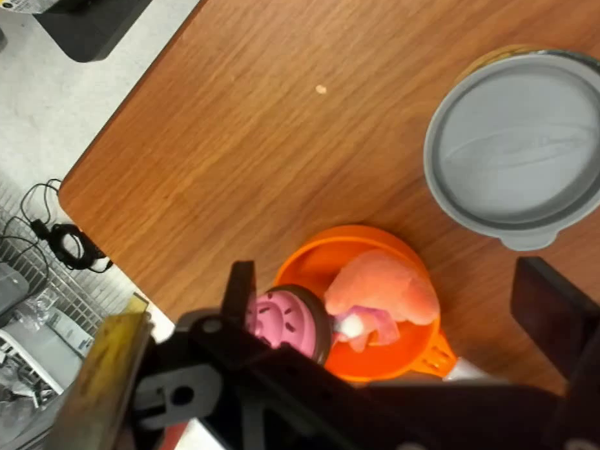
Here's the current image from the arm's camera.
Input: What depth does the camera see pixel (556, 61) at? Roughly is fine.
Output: 155 mm.
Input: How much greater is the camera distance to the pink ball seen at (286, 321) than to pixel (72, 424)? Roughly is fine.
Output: 141 mm.
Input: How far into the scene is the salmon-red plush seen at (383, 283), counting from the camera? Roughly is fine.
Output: 221 mm.
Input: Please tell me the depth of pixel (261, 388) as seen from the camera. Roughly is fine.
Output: 90 mm.
